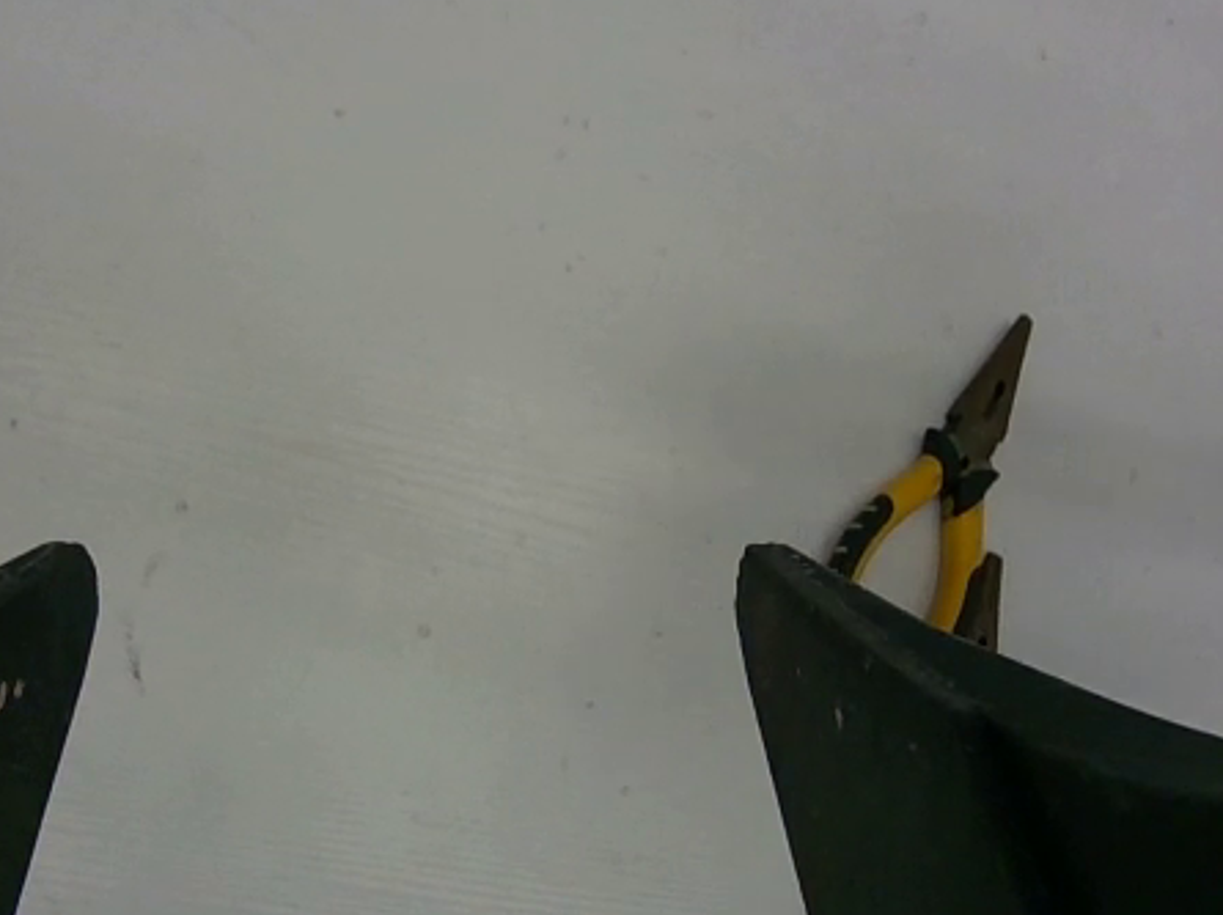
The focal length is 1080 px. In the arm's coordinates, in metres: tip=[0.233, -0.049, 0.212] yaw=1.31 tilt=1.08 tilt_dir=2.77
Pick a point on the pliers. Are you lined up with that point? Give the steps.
Pliers: at (952, 473)
Going straight down, the gripper lands at: (305, 612)
Error right in the picture ~ 0.243 m
Error up in the picture ~ 0.054 m
Picture right, in the arm's axes = (cos(yaw), sin(yaw)) = (cos(1.31), sin(1.31)) = (0.258, 0.966)
Picture up, in the arm's axes = (-sin(yaw), cos(yaw)) = (-0.966, 0.258)
Move = error right * picture right + error up * picture up = 0.243 * (0.258, 0.966) + 0.054 * (-0.966, 0.258) = (0.011, 0.249) m
New position = tip + move = (0.233, -0.049) + (0.011, 0.249) = (0.244, 0.200) m
Length of the move = sqrt(0.011**2 + 0.249**2) = 0.249 m
Lined up (within 0.02 m)? 0.249 >= 0.02, so no
